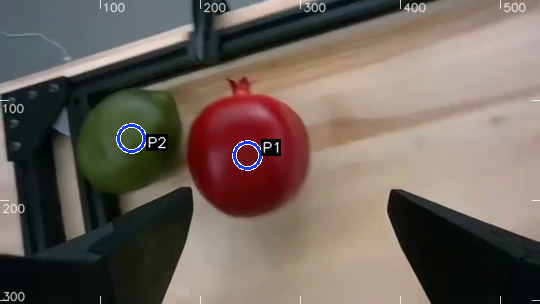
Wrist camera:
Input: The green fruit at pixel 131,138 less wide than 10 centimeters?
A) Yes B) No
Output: A
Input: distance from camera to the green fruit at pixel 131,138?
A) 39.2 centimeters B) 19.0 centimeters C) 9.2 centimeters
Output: B
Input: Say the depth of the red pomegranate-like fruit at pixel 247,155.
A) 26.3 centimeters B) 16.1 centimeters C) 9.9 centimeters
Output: B
